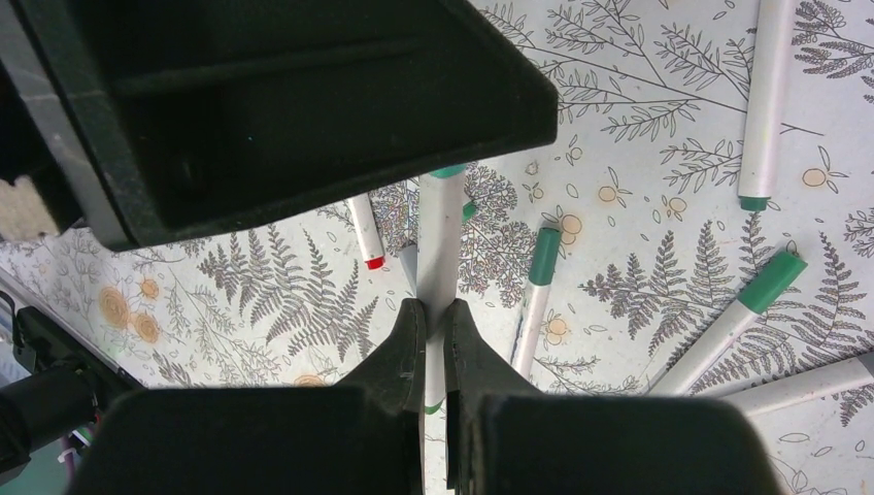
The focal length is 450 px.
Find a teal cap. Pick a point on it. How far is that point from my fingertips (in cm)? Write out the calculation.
Where the fingertips would meet: at (438, 307), depth ≈ 14.9 cm
Teal cap: at (784, 268), depth ≈ 20.5 cm
Forward = object depth - fingertip depth = 20.5 - 14.9 = 5.6 cm
Right of the fingertips ≈ 16.0 cm
Down from the fingertips ≈ -1.1 cm
Total distance = √(forward² + right² + down²) = √(5.6² + 16.0² + (-1.1)²) = 17.0 cm
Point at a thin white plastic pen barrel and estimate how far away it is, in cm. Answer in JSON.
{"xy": [772, 54], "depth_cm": 19.2}
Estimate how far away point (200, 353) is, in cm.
37.0
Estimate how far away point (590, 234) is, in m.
0.24
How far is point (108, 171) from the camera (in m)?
0.06
